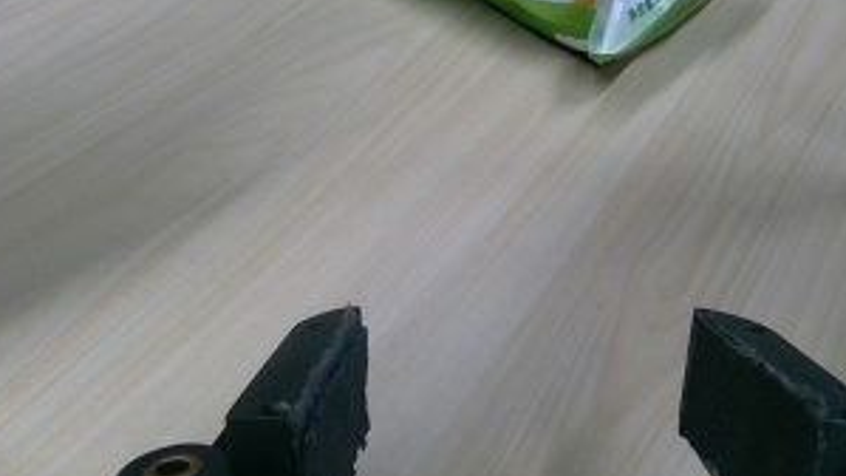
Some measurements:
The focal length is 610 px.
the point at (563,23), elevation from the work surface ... 18 mm.
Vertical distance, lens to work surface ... 155 mm.
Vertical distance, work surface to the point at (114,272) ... 0 mm.
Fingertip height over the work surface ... 61 mm.
